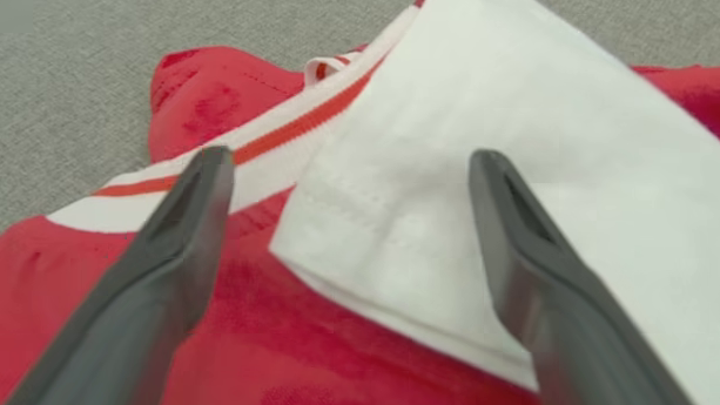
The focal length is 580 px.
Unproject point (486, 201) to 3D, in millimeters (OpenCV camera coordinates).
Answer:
(21, 0, 95)

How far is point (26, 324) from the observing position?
11.9cm

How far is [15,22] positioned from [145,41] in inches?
2.87

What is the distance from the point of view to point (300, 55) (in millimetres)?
215

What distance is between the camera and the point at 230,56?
186mm

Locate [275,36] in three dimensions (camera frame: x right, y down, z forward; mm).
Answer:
(-34, -67, 224)

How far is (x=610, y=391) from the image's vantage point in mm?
67

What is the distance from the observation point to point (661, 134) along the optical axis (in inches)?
4.76

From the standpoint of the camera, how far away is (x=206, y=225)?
0.292ft

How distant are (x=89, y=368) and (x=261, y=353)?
45mm

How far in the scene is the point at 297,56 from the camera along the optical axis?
21.5cm

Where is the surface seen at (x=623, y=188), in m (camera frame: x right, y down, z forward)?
(0.052, -0.003, 0.116)

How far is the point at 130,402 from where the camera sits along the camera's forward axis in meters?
0.068

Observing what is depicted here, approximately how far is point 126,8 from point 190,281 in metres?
0.206

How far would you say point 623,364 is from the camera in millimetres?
69
